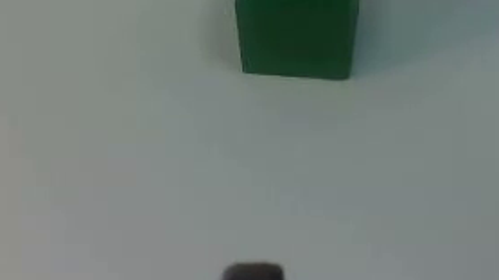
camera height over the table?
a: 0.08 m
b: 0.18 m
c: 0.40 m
c
